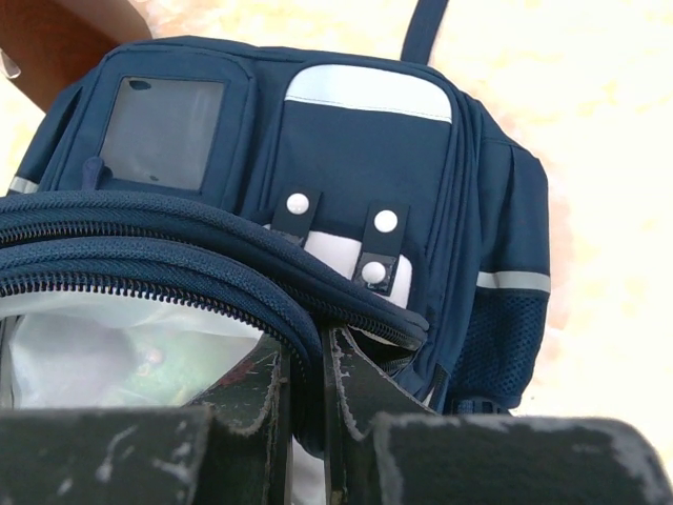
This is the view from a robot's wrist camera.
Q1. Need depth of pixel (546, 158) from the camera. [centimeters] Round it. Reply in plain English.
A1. Pixel (546, 158) appears at a camera distance of 35 cm.

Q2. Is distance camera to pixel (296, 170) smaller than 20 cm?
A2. no

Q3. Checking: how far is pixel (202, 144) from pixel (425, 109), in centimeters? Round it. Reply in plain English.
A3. The vector from pixel (202, 144) to pixel (425, 109) has a length of 15 cm.

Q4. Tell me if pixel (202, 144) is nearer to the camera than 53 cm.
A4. yes

